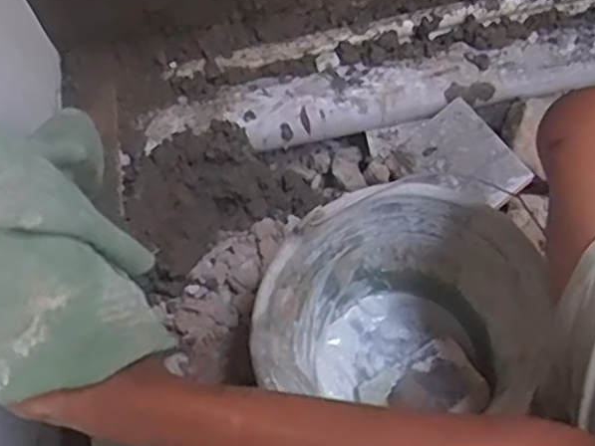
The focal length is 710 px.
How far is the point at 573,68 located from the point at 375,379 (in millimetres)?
434

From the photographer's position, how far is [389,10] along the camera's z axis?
825mm

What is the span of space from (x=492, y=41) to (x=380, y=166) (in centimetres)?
19.9

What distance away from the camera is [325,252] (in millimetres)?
662

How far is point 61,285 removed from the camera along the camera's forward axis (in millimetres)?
374

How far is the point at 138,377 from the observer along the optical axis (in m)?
0.404

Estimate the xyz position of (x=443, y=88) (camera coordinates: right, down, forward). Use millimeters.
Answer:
(170, -158, 818)

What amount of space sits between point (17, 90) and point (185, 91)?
20.0cm

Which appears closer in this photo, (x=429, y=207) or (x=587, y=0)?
(x=429, y=207)

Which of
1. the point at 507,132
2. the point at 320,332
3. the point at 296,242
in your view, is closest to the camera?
the point at 296,242

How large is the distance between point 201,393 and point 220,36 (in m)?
0.535

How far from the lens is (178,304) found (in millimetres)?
747

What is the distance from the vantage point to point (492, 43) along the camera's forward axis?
814 mm

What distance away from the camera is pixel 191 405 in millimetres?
393

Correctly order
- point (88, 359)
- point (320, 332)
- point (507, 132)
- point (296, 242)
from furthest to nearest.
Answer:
point (507, 132) → point (320, 332) → point (296, 242) → point (88, 359)

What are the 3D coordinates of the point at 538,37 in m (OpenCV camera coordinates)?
(0.286, -0.221, 0.816)

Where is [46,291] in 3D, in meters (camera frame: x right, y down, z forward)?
(-0.123, 0.033, 0.368)

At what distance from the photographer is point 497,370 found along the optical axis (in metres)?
0.662

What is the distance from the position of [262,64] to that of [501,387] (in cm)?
44.9

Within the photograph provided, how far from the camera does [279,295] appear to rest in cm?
62.4

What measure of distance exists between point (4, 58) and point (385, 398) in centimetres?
47.0

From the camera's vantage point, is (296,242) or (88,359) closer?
(88,359)

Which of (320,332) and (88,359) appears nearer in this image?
(88,359)
